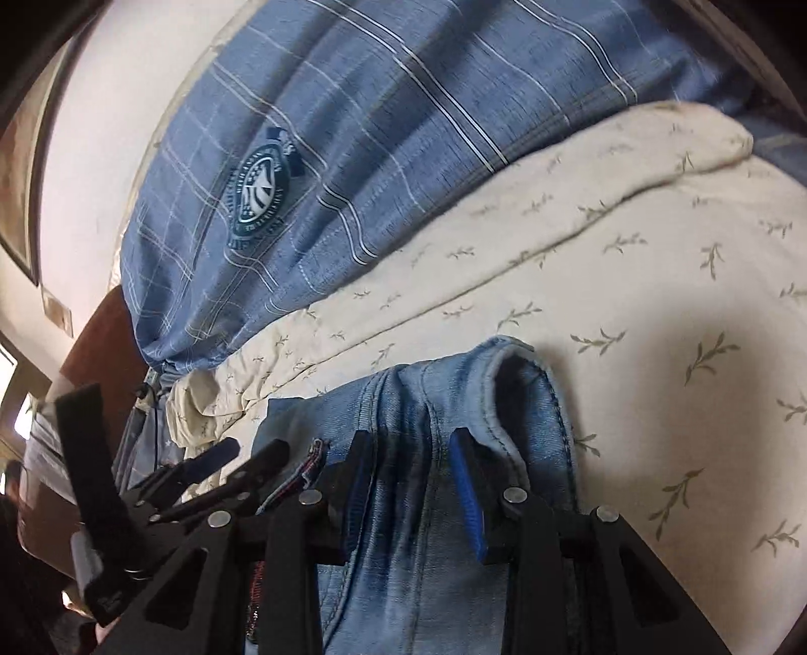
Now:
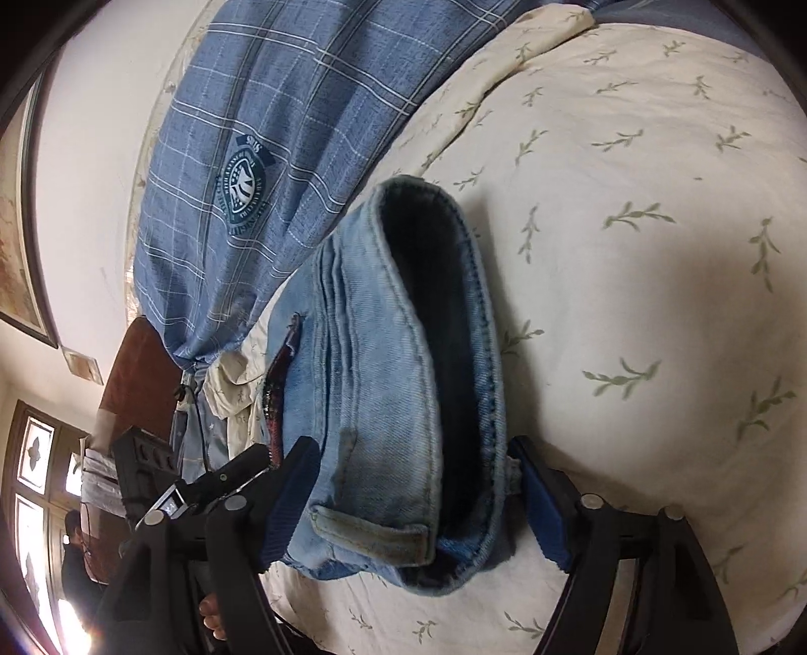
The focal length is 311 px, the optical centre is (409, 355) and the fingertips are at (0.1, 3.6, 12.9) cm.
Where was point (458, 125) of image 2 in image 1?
[576, 226]
